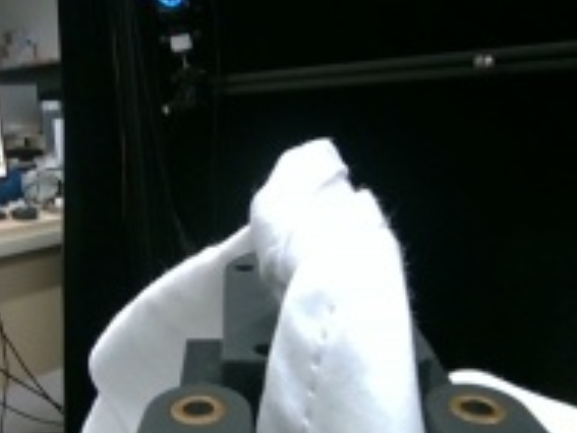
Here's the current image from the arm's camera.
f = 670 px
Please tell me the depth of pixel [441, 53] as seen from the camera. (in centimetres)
In this image, the depth of pixel [441, 53] is roughly 108.5 centimetres.

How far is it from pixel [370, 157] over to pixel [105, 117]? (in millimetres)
Going straight from pixel [370, 157] to pixel [105, 117] covers 599 millimetres.

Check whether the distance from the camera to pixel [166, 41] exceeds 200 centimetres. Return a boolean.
false

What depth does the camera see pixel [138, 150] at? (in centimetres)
Seen from the camera, pixel [138, 150] lies at a depth of 140.9 centimetres.

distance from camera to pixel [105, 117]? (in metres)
Pixel [105, 117] sits 1.429 metres from the camera.

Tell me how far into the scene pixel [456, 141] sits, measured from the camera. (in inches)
The camera is separated from pixel [456, 141] by 43.4 inches.

